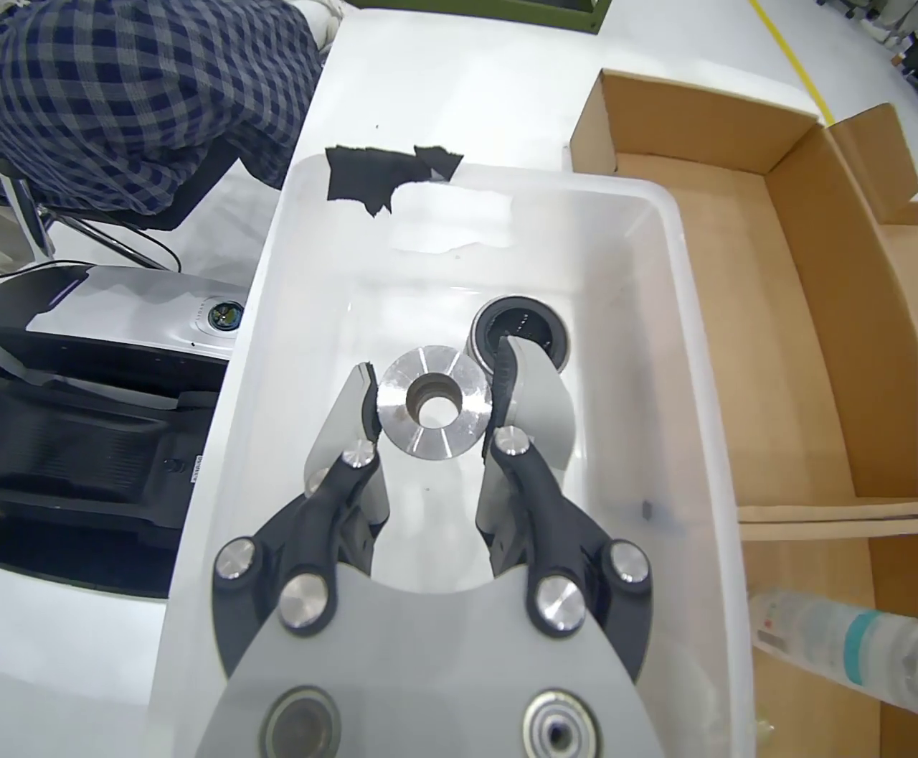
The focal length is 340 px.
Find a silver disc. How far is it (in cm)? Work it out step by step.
Pixel: (459, 426)
Edge pixels: (434, 345), (434, 460)
Size in pixels = 460 − 345 = 115 px
Real size ≈ 3.8 cm
Distance = focal length × real size ÷ size in pixels = 340 × 3.8 ÷ 115 = 11.2 cm
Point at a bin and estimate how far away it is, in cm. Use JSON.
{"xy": [673, 237], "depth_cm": 16.4}
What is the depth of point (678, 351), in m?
0.15
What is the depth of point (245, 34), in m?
0.29
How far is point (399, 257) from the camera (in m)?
0.23
